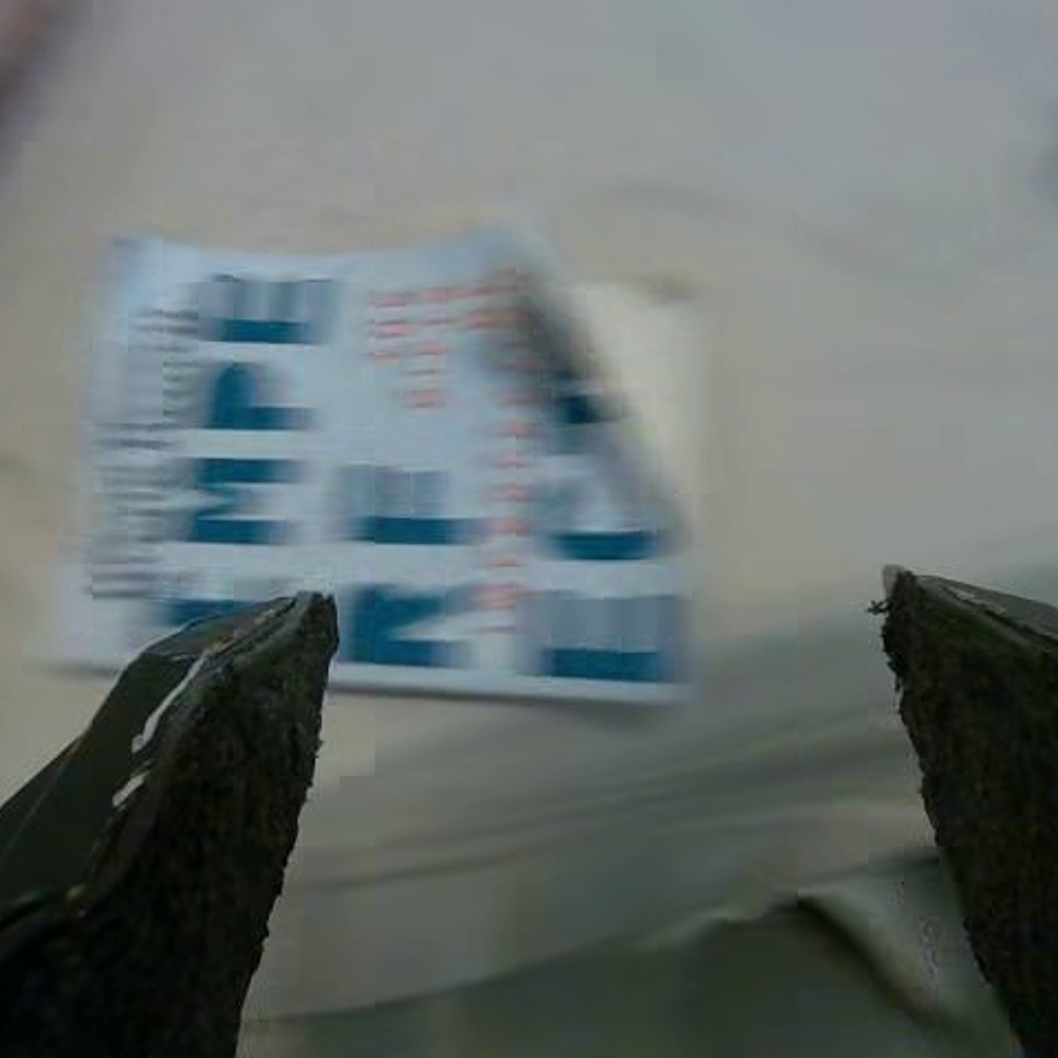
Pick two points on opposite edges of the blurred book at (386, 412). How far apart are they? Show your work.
Actual size ~ 13.9 cm
Edge pixels: (371, 689), (395, 249)
Size in the image = sqrt((395 - 371)**2 + (689 - 249)**2) = 441 px
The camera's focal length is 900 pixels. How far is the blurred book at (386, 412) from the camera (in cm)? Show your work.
Distance from the camera = focal length * actual size / size in the image = 900 * 13.9 / 441 = 28.4 cm
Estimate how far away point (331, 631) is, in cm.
10.9
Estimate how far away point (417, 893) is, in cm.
28.1
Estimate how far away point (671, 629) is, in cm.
24.4
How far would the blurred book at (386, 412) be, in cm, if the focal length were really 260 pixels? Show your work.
Distance from the camera = focal length * actual size / size in the image = 260 * 13.9 / 441 = 8.2 cm
